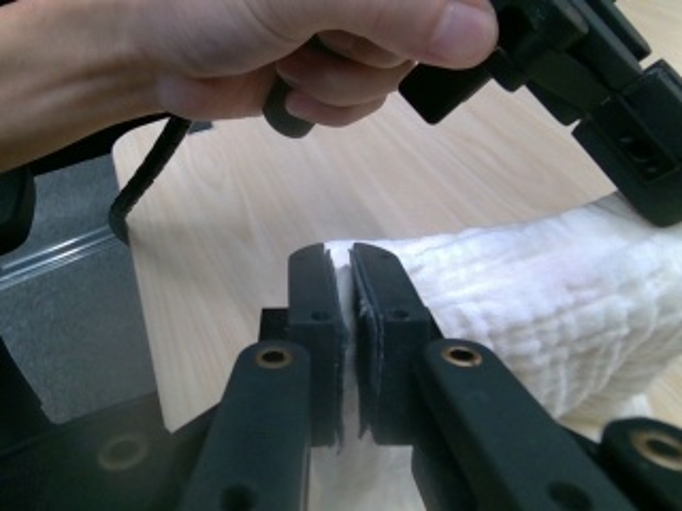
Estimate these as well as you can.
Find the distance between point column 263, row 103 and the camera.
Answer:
Looks like 18.8 centimeters.
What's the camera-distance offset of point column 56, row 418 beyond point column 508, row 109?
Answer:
Depth difference is 55.0 centimeters.
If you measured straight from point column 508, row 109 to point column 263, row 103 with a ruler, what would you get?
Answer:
roughly 23.1 centimeters
